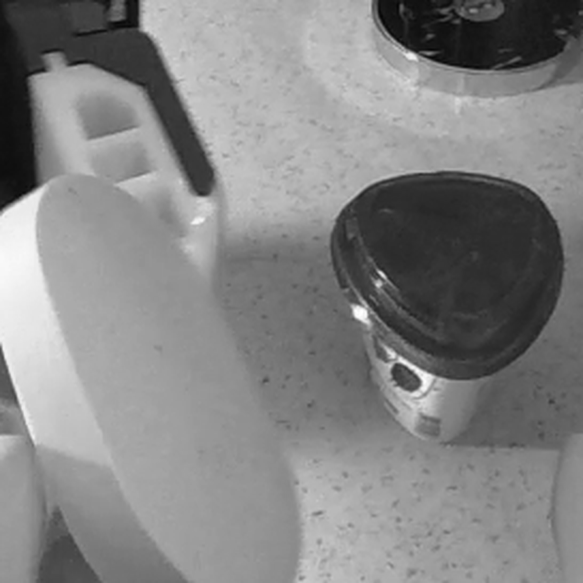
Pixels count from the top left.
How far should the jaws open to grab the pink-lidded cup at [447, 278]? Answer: The real width of the pink-lidded cup at [447, 278] is roughly 0.088 m.
